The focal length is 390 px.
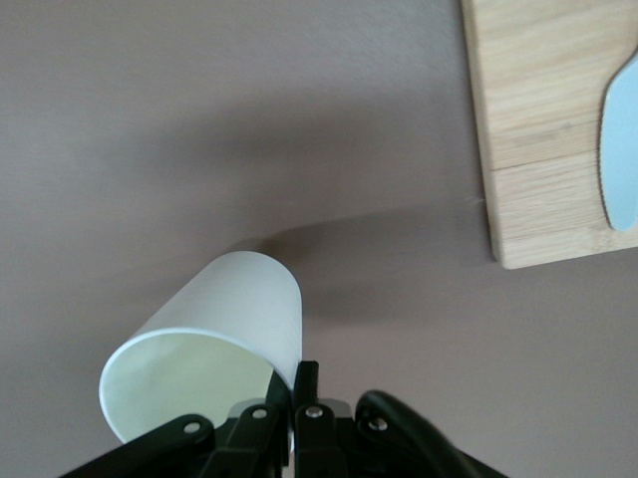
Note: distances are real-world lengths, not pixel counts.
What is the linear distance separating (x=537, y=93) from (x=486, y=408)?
0.195 metres

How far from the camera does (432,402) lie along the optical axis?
25.3cm

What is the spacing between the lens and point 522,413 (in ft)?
0.823

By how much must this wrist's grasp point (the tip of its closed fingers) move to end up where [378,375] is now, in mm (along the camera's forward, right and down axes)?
(85, 48, 28)

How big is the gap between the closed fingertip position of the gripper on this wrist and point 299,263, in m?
0.077

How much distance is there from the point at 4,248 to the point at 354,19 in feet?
0.802

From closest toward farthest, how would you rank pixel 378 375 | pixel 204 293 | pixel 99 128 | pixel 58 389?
pixel 204 293, pixel 99 128, pixel 378 375, pixel 58 389

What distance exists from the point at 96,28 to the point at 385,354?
238 mm

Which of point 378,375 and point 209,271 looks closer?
point 209,271

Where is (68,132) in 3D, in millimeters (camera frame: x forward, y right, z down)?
(208, -137, -59)

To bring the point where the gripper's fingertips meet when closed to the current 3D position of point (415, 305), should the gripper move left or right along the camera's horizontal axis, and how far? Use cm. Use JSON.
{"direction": "right", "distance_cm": 6.7}

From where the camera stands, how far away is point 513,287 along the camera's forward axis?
22.0 centimetres

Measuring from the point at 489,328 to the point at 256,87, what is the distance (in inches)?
7.47

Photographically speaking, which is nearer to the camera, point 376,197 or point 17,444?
point 376,197

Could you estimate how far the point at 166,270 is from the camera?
23.3 cm

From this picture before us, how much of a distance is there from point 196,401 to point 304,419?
0.259 ft

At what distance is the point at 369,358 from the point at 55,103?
0.757ft

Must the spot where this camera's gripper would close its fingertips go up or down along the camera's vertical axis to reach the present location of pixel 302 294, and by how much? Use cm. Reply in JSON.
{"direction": "up", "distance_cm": 2.7}

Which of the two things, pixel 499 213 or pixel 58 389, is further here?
pixel 58 389

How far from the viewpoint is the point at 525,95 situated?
174 millimetres

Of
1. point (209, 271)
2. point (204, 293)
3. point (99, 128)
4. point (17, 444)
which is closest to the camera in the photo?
point (204, 293)

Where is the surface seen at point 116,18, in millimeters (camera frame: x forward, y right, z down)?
(185, -100, -108)

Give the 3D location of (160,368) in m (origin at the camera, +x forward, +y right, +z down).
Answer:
(0.167, -0.070, 0.056)

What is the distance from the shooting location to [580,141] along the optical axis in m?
0.178

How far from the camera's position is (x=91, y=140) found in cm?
20.8

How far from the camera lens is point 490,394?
24.8cm

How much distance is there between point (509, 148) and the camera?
18.2 cm
